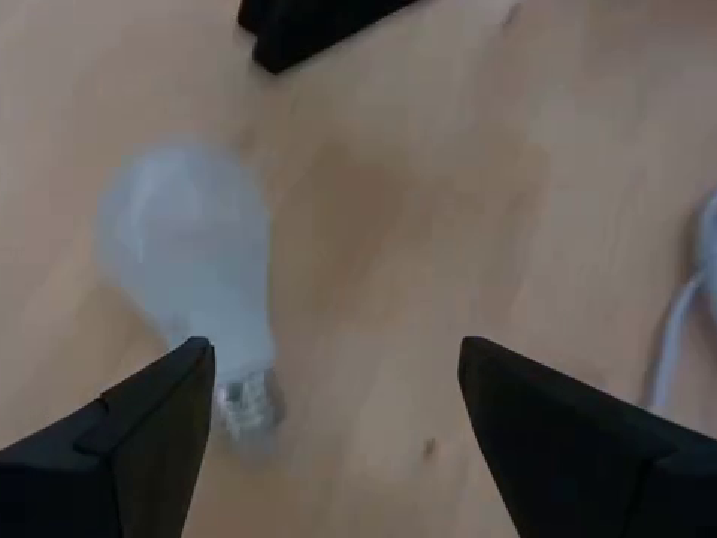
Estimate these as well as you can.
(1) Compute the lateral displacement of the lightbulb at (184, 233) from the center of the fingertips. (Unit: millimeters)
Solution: 48 mm left
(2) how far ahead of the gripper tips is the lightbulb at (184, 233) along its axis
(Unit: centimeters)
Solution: 6.7 cm
